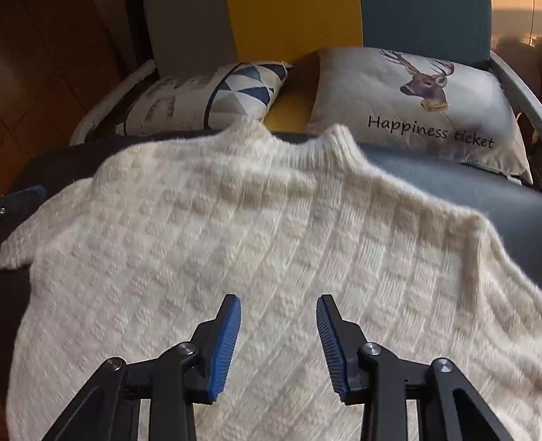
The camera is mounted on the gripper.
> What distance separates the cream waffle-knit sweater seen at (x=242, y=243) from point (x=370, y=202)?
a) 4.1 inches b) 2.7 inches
a) 4.1 inches
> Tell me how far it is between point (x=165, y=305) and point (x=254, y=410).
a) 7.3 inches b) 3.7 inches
b) 3.7 inches
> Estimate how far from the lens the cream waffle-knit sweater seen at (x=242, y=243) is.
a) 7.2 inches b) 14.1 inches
a) 7.2 inches
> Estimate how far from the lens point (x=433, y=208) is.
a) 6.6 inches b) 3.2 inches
a) 6.6 inches
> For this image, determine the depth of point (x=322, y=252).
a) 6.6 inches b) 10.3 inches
a) 6.6 inches
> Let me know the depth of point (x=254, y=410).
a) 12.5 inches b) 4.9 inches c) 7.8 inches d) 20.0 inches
b) 4.9 inches
